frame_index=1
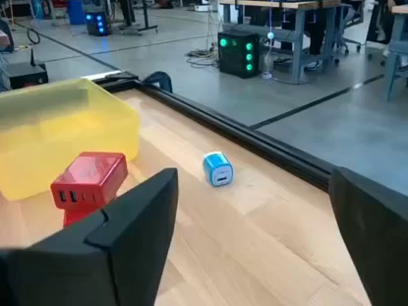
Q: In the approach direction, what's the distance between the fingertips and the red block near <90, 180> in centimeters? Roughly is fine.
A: ~14 centimeters.
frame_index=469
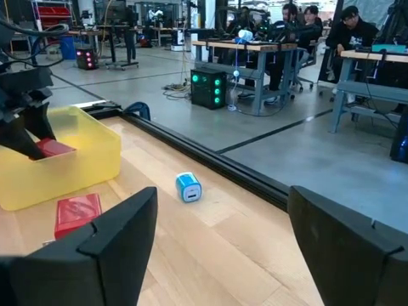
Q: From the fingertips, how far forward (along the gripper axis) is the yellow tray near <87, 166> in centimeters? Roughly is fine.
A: ~30 centimeters.
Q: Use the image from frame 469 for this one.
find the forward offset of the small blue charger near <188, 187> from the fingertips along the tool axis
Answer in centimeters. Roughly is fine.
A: ~24 centimeters.
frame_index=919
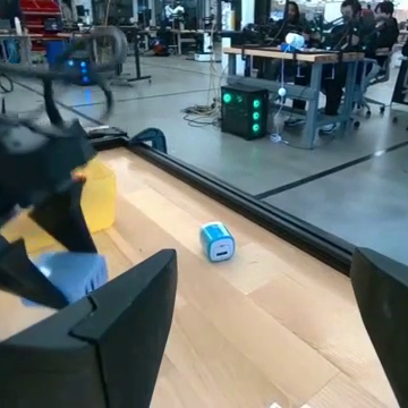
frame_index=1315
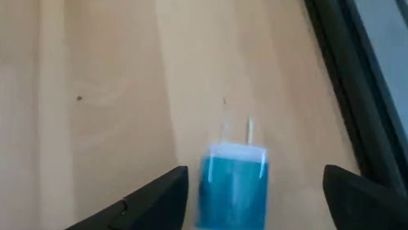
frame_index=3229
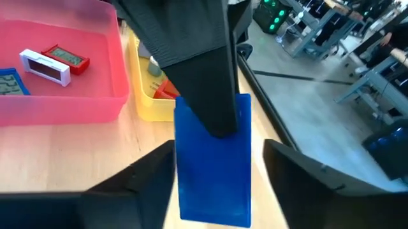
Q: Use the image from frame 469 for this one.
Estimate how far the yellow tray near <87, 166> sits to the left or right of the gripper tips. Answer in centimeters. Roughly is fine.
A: 19 centimeters to the left.
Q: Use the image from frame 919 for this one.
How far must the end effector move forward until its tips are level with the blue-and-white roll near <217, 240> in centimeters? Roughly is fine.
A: ~25 centimeters.
